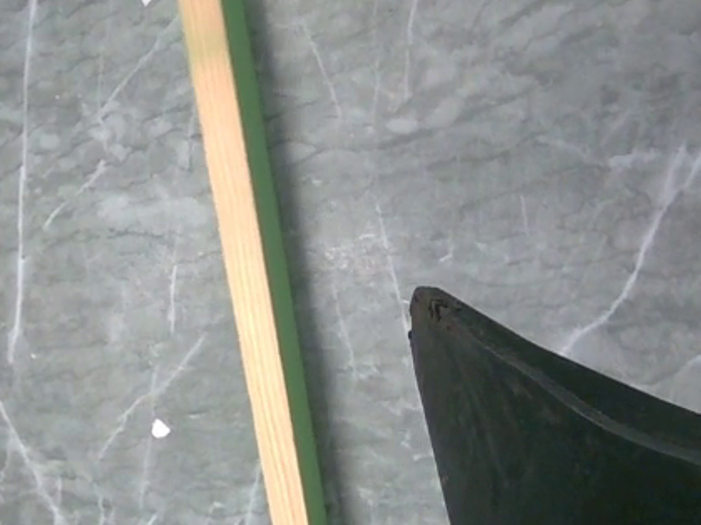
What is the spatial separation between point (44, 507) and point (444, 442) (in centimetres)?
29.8

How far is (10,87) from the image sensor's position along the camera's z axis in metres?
0.273

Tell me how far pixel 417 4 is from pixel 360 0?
18 millimetres

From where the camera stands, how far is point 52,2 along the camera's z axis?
0.837ft

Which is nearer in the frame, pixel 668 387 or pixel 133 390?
pixel 668 387

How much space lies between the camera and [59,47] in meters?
0.261

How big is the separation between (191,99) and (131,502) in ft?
0.643

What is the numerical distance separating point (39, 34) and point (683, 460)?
265 mm

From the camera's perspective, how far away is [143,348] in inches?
11.94

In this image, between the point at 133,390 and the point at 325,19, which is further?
the point at 133,390

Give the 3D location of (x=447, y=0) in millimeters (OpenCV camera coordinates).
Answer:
(29, -81, 226)

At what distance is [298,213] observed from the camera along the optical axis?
26.3cm

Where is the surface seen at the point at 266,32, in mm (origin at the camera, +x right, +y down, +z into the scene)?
(-29, -78, 242)

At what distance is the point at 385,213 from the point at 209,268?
0.074 meters

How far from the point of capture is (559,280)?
0.250m

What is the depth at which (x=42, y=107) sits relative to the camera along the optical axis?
0.896ft

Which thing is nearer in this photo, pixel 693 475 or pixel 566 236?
pixel 693 475

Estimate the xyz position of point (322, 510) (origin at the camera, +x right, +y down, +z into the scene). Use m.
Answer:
(-0.013, 0.100, 0.305)

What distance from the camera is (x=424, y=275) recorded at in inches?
10.26

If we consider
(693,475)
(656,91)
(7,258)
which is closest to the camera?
(693,475)

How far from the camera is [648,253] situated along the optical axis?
0.241m

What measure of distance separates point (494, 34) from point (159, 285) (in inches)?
6.21

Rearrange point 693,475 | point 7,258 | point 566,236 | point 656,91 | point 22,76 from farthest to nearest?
point 7,258
point 22,76
point 566,236
point 656,91
point 693,475
